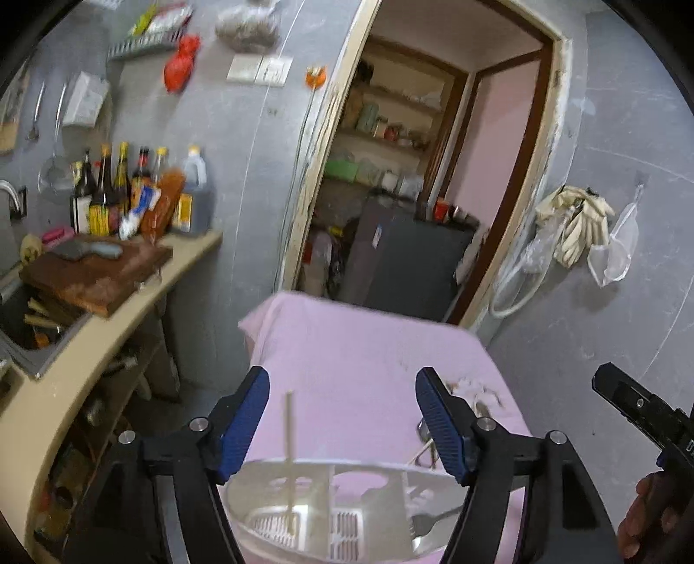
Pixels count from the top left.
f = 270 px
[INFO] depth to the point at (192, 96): 50 centimeters
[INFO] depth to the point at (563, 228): 58 centimeters
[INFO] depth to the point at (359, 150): 179 centimeters
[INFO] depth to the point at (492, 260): 88 centimeters
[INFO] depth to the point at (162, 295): 44 centimeters
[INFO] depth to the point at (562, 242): 59 centimeters
